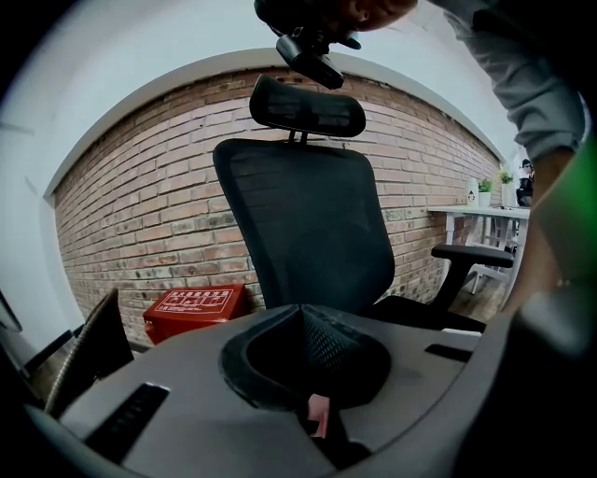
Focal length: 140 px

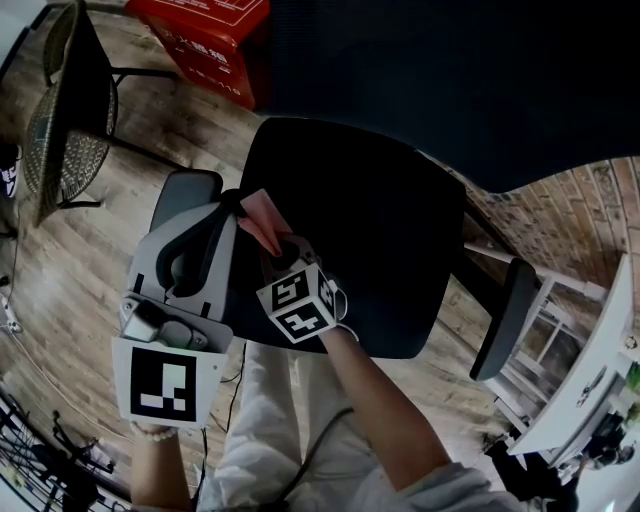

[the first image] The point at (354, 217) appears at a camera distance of 43.1 cm.
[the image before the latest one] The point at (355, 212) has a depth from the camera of 43.6 cm.
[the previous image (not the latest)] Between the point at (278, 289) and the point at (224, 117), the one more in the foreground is the point at (278, 289).
